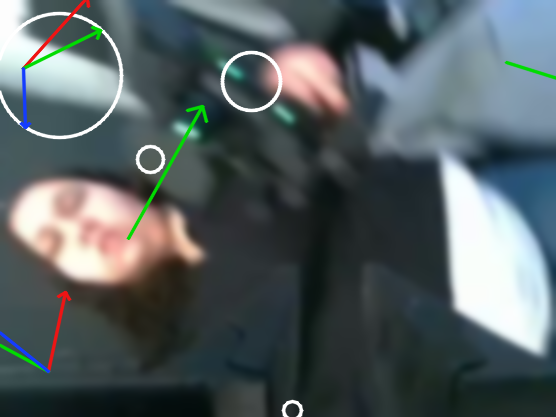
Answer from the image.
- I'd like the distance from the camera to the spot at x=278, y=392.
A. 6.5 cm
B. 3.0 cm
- A
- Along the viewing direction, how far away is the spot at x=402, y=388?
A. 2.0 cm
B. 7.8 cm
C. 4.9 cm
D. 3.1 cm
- B
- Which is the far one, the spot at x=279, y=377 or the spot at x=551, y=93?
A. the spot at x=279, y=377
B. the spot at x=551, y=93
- B
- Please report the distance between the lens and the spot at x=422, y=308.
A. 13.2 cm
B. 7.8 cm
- B
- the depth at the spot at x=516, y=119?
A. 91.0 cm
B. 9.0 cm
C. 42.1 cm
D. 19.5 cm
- C
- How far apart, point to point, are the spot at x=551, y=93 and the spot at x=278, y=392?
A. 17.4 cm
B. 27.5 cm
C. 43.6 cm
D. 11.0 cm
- C
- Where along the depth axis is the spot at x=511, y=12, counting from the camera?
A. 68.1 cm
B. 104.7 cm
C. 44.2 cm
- C
